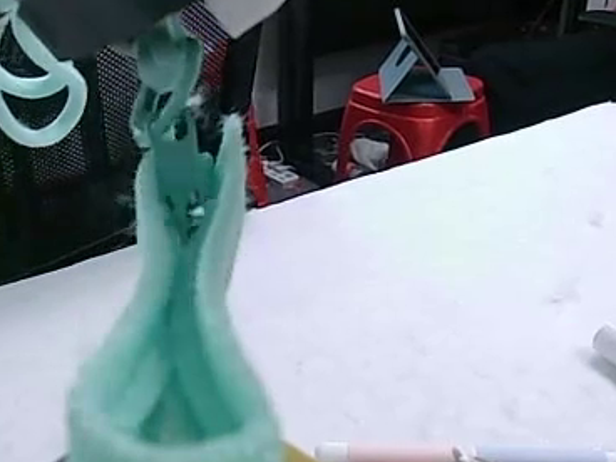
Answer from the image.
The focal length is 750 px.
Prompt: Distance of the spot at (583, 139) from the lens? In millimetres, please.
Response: 697 mm

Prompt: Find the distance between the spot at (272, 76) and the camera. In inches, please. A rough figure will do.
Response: 97 in

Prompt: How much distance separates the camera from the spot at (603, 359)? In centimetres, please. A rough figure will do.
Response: 43 cm

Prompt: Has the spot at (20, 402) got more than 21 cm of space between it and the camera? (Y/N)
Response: Y

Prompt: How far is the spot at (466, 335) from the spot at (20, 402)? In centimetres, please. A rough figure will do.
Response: 25 cm

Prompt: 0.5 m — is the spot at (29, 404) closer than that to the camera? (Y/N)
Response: Y

